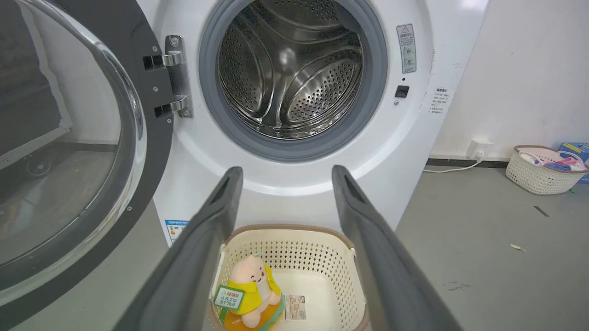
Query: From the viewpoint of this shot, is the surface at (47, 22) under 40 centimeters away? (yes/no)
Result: yes
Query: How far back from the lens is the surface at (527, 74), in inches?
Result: The depth is 35.8 inches.
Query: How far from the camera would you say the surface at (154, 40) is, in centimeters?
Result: Depth: 31.6 centimeters.
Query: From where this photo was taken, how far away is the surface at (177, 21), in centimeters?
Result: Maybe 35.1 centimeters.
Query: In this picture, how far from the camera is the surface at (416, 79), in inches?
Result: 16.0 inches from the camera.
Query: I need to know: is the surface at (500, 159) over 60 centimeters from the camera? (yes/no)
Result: yes
